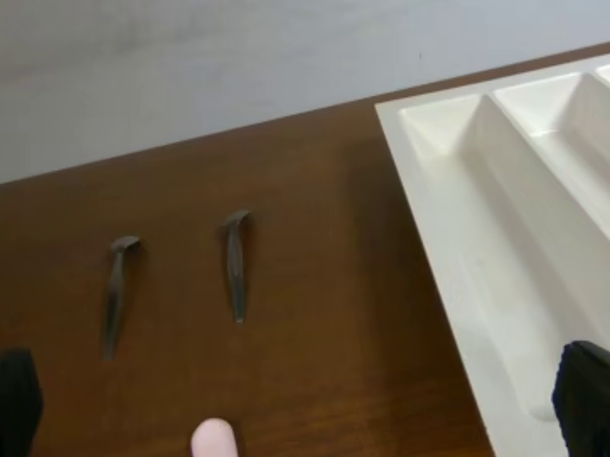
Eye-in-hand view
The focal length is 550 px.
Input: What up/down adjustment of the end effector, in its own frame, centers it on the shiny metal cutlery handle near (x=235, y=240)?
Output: down: 162 mm
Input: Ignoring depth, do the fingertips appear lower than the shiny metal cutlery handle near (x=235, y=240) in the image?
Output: yes
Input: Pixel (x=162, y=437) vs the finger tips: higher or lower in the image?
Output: lower
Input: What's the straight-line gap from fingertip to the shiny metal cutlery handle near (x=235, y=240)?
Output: 344 mm
